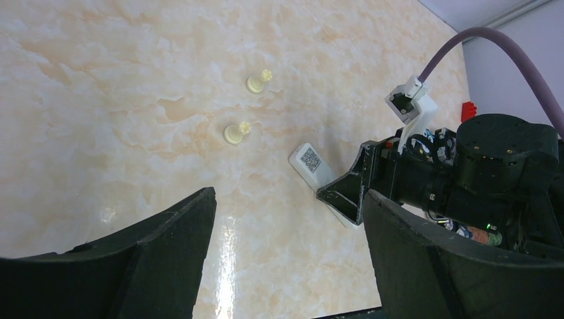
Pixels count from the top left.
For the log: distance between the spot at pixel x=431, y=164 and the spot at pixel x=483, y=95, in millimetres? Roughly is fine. 698 millimeters
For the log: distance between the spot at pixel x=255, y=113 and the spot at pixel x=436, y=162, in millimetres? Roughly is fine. 230 millimeters
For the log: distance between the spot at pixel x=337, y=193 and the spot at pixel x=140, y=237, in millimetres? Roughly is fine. 308 millimeters
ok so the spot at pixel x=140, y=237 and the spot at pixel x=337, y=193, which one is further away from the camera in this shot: the spot at pixel x=337, y=193
